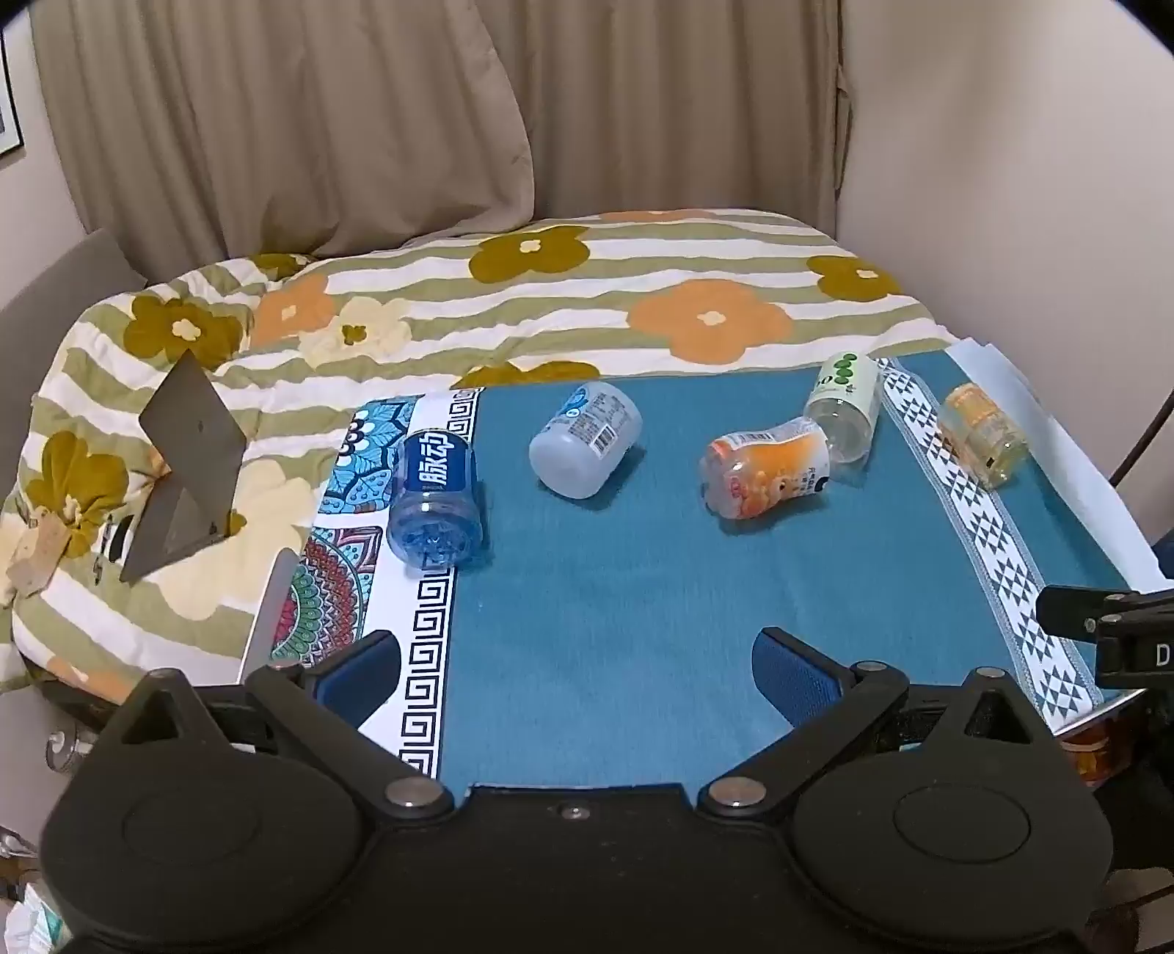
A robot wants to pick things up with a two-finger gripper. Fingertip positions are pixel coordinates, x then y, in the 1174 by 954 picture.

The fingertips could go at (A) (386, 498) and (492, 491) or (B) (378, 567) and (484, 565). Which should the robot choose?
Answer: A

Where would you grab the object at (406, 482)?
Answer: [[385, 502], [492, 491]]

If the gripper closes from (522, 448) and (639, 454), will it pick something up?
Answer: Yes

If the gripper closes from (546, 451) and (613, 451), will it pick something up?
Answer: No

